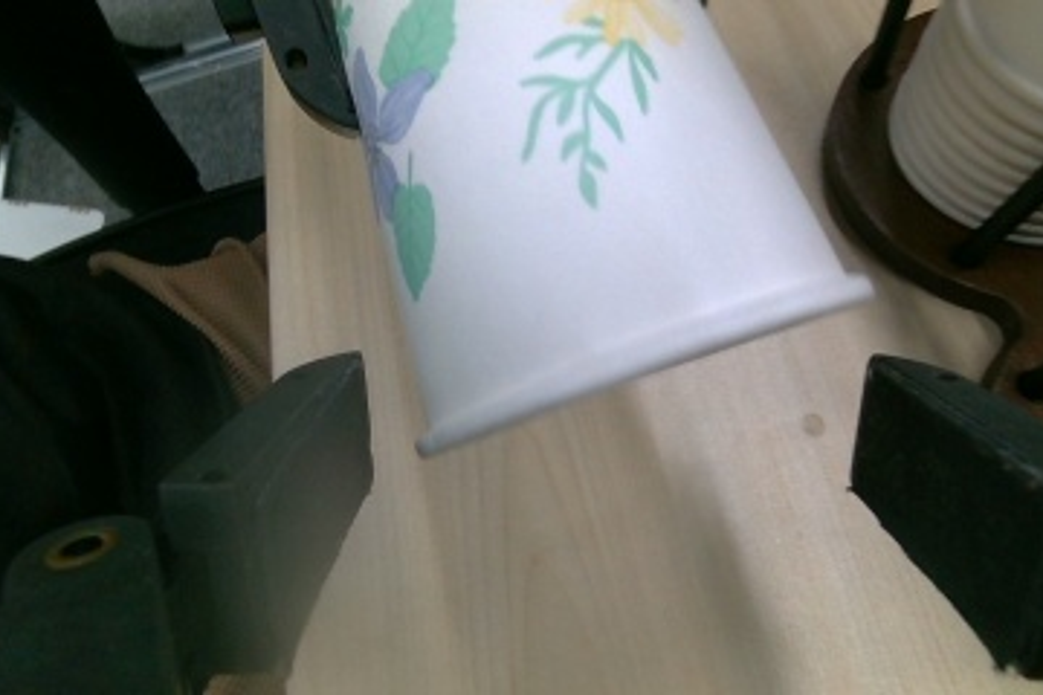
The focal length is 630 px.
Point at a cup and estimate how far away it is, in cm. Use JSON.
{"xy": [580, 189], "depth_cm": 6.4}
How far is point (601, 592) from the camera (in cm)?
16.0
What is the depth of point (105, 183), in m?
0.413
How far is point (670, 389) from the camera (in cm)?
17.7
